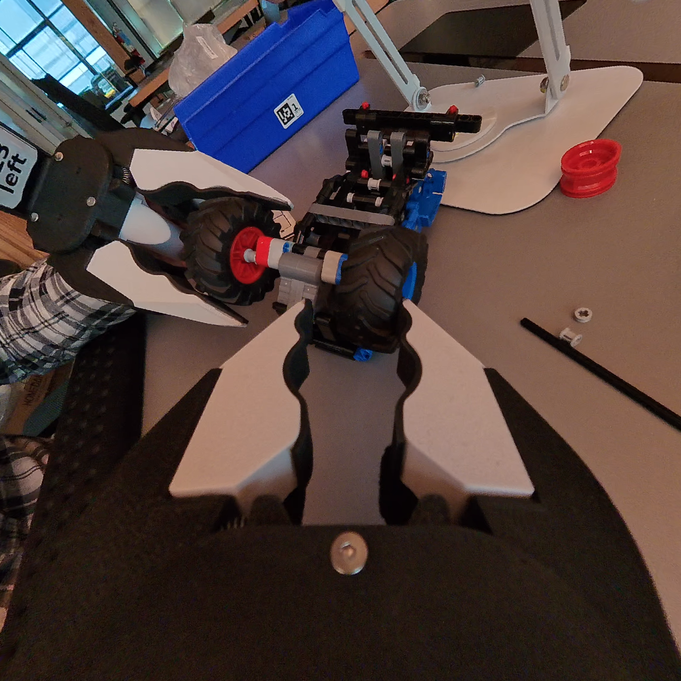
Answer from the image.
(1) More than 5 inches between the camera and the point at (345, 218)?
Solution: yes
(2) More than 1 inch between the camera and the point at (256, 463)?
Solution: yes
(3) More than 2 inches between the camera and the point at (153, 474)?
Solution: yes
